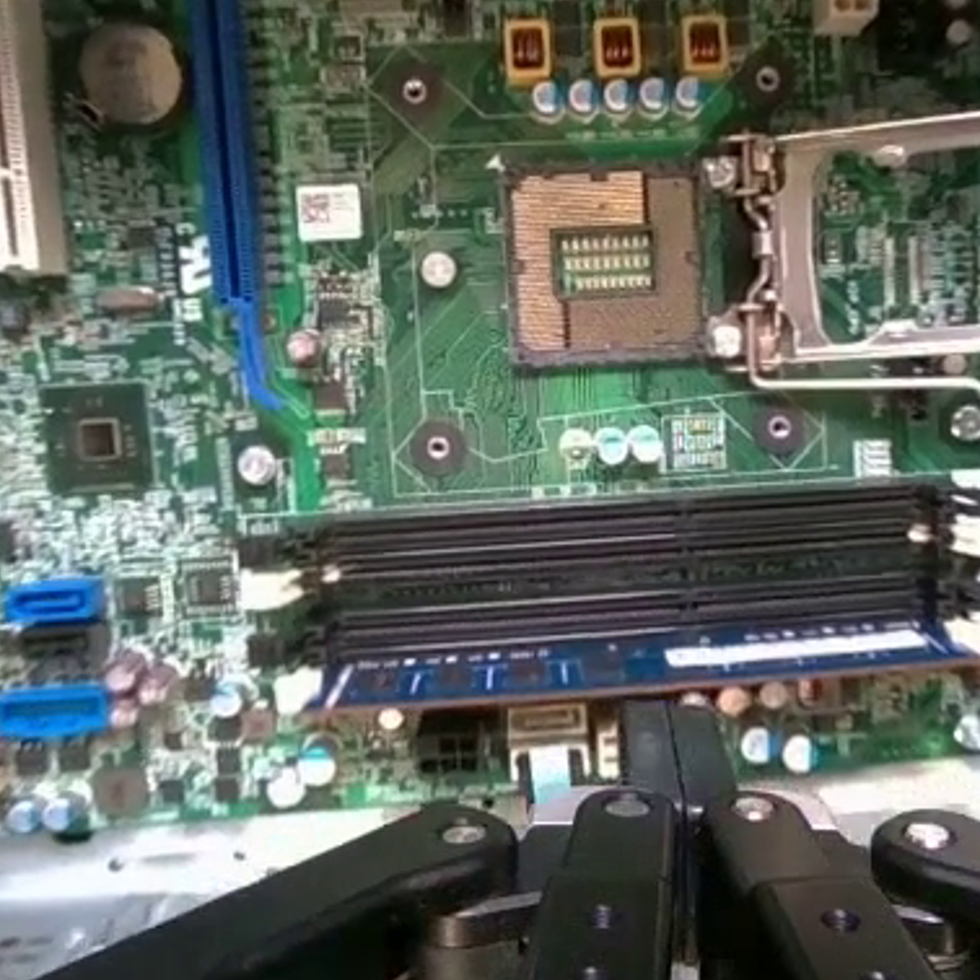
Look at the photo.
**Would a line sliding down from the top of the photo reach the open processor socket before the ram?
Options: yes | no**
yes

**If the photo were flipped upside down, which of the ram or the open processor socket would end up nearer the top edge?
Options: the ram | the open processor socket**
the ram

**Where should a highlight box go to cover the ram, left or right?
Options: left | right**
right

